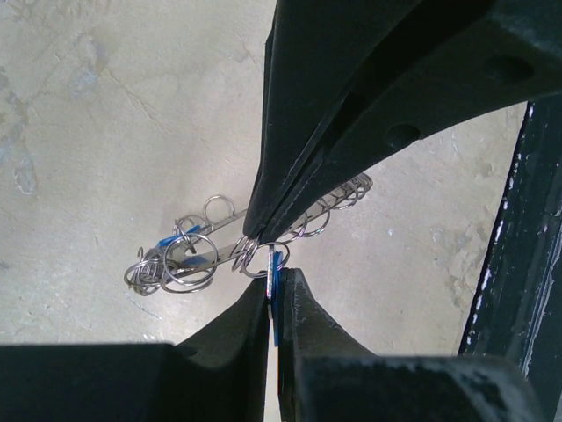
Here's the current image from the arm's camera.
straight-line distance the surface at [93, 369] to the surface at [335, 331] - 2.5 in
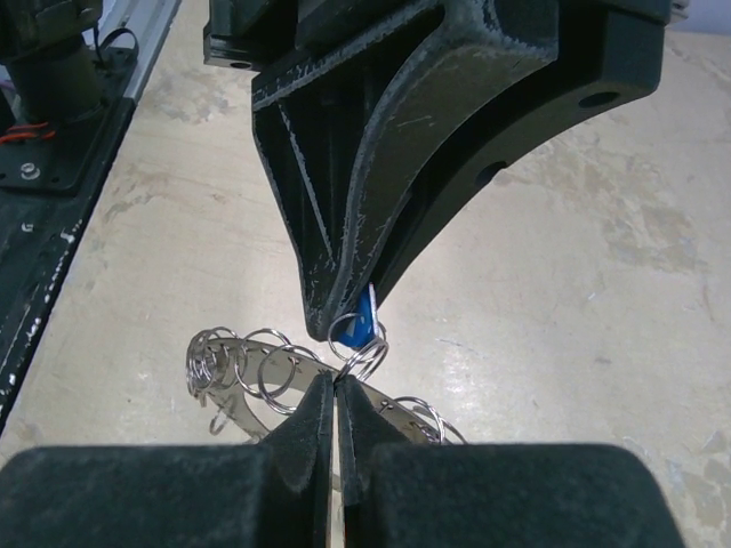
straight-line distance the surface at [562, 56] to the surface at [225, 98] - 16.8 in
